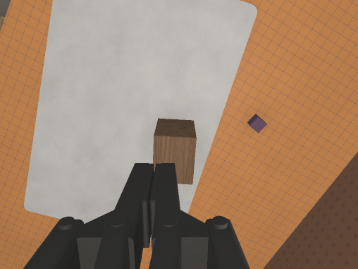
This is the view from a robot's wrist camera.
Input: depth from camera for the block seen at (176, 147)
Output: Looking through the camera, the block seen at (176, 147) is about 42.2 centimeters away.
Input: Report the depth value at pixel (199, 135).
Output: The distance from the camera to pixel (199, 135) is 51.0 centimeters.
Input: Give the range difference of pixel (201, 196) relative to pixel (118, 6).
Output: The depth of pixel (201, 196) exceeds that of pixel (118, 6) by 11.3 centimeters.
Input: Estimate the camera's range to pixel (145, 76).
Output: Along the camera's viewing axis, pixel (145, 76) is 47.7 centimeters out.
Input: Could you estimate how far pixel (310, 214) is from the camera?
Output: The z-distance from the camera to pixel (310, 214) is 87.0 centimeters.
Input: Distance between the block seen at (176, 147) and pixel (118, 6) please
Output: The vector from the block seen at (176, 147) to pixel (118, 6) has a length of 23.5 centimeters.
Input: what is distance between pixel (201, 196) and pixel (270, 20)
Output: The 3D distance between pixel (201, 196) and pixel (270, 20) comes to 32.8 centimeters.
